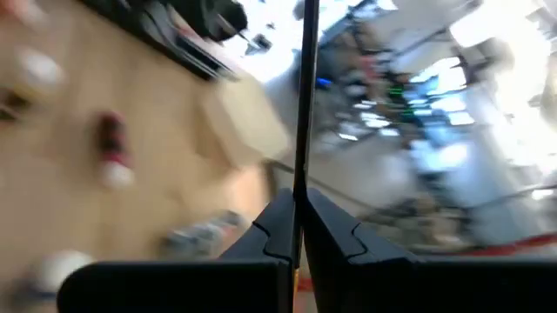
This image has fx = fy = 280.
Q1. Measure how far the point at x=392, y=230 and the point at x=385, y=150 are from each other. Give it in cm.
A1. Roughly 122.9 centimeters in a straight line.

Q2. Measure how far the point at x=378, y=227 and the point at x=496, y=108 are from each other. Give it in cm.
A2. Roughly 195.1 centimeters in a straight line.

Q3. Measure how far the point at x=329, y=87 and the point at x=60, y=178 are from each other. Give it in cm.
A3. Roughly 354.4 centimeters in a straight line.

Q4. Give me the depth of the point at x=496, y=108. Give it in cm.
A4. It's roughly 320.1 centimeters from the lens.

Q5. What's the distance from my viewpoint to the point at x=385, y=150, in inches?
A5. Its depth is about 146.4 inches.

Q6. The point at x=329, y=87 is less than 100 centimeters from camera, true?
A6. No

